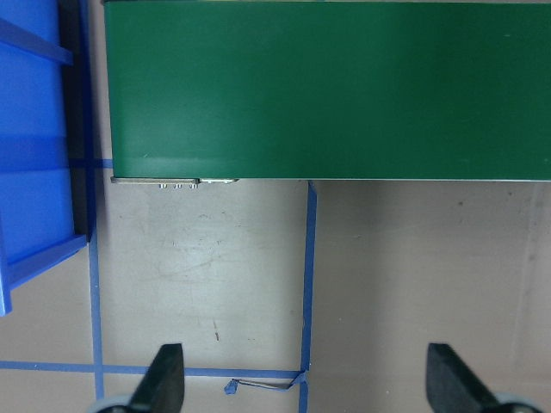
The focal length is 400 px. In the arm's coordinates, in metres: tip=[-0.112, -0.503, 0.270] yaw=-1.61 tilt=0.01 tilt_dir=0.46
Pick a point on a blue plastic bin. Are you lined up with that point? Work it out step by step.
Blue plastic bin: pixel (39, 238)
Spot straight below the gripper: (291, 233)
Error right in the picture ≈ -0.235 m
Error up in the picture ≈ 0.012 m
Picture right, in the arm's axes = (cos(yaw), sin(yaw)) = (cos(-1.61), sin(-1.61)) = (-0.039, -0.999)
Picture up, in the arm's axes = (-sin(yaw), cos(yaw)) = (0.999, -0.039)
Move = error right × picture right + error up × picture up = -0.235 × (-0.039, -0.999) + 0.012 × (0.999, -0.039) = (0.021, 0.234) m
New position = tip + move = (-0.112, -0.503) + (0.021, 0.234) = (-0.091, -0.269) m
Length of the move = √(0.021² + 0.234²) = 0.235 m
Lined up (within 0.02 m)? 0.235 ≥ 0.02, so no
